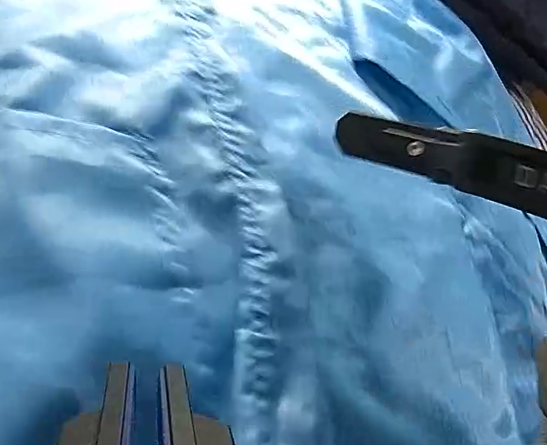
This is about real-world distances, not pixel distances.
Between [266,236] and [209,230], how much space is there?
0.026 metres

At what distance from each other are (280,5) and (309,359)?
28.5 cm

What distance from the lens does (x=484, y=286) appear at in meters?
0.299

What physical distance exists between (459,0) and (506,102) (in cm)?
12.1

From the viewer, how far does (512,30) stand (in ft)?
1.628

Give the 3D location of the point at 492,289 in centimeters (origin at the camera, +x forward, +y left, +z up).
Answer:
(30.1, -14.9, -4.0)

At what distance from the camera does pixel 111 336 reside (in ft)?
0.514

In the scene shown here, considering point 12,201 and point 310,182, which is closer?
point 12,201

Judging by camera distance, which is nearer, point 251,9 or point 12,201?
point 12,201

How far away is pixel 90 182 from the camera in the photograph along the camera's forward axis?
18.5cm

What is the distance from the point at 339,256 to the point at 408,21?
1.003ft

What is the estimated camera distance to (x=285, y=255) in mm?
218

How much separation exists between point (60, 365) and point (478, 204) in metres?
0.299

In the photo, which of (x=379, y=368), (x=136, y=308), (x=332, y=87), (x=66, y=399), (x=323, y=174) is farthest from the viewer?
(x=332, y=87)

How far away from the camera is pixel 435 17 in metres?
0.466

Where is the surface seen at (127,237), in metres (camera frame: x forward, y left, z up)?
(0.182, 0.056, -0.005)

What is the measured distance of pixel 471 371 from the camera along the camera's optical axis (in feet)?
0.831

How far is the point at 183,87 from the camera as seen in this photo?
9.89 inches

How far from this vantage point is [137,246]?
18.3 cm

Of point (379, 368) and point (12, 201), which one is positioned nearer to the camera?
point (12, 201)

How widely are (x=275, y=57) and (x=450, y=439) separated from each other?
0.247 m

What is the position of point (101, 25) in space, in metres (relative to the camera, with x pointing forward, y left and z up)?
(0.249, 0.091, 0.114)

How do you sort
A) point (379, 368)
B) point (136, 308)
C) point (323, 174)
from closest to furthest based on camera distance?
point (136, 308) → point (379, 368) → point (323, 174)
